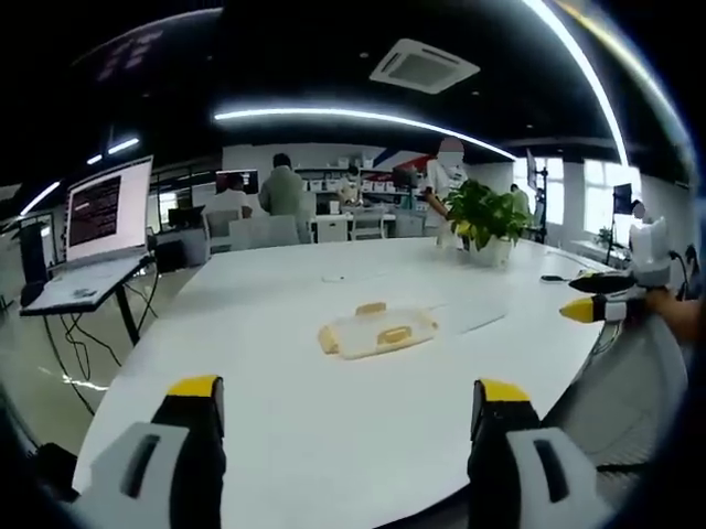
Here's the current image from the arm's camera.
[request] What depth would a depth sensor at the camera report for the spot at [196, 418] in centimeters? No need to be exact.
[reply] 6 centimeters.
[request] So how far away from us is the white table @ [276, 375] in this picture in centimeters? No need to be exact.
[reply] 29 centimeters.
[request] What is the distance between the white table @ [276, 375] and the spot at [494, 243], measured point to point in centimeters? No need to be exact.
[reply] 81 centimeters.
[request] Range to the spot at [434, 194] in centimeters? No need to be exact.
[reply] 166 centimeters.
